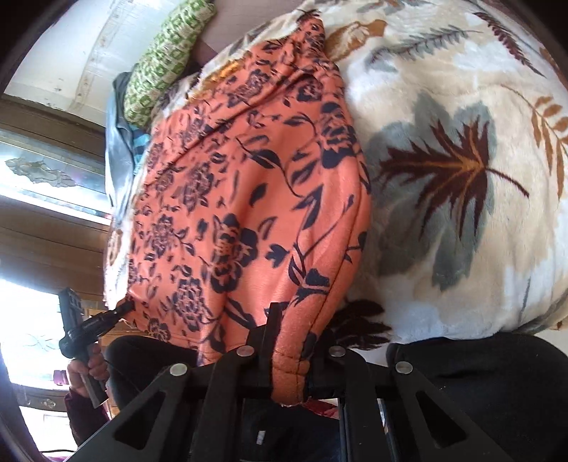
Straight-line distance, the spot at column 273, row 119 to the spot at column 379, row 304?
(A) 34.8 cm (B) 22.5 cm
(B)
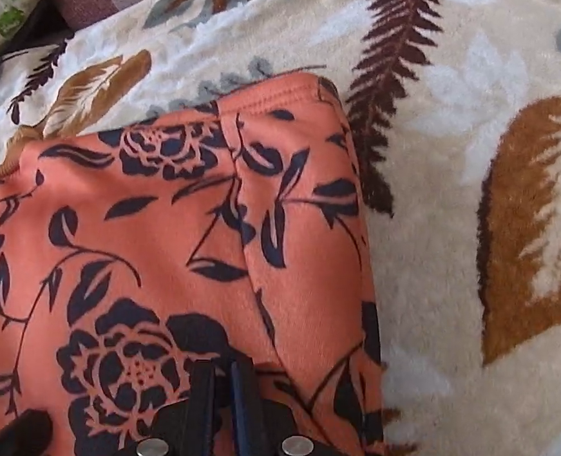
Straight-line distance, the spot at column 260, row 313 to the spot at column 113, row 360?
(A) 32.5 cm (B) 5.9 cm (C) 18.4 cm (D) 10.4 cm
(B)
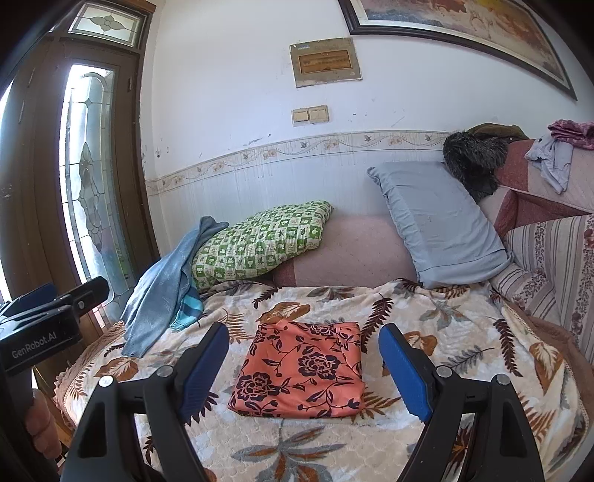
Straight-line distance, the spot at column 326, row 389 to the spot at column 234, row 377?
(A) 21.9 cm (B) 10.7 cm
(A)
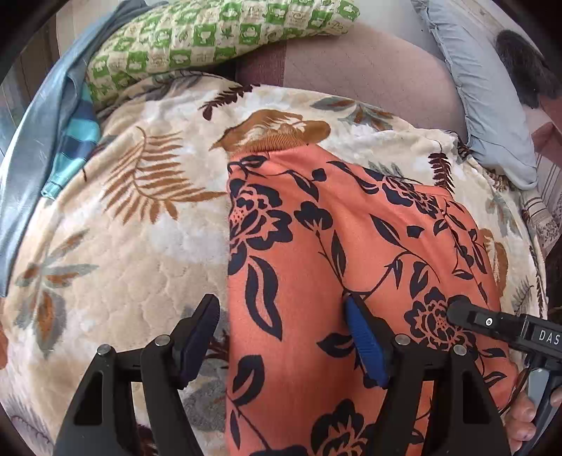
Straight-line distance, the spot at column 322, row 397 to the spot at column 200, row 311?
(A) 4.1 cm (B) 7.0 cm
(B)
